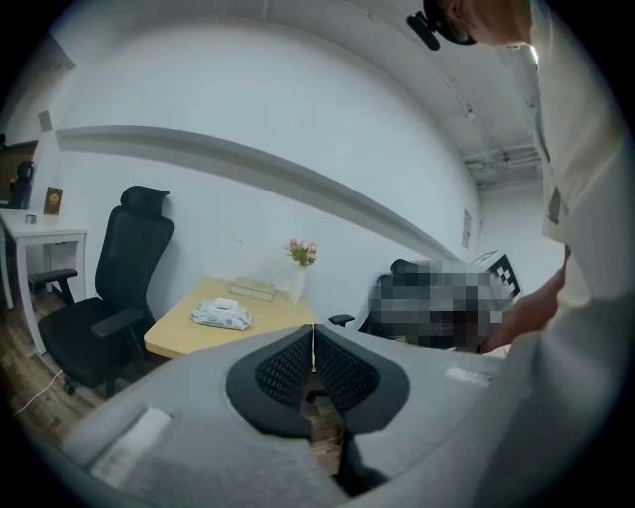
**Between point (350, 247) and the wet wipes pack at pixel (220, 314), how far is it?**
93 centimetres

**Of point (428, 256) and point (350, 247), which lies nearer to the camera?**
Point (350, 247)

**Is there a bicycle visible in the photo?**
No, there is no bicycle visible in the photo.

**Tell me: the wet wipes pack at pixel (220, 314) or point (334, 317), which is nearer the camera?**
The wet wipes pack at pixel (220, 314)

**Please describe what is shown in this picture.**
A fisheye view from a gripper with black ridged fingers shows a white-walled room with a light yellow table, black office chairs, a vase of flowers, and a partially visible person on the right.

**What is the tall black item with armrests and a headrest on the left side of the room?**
An office chair

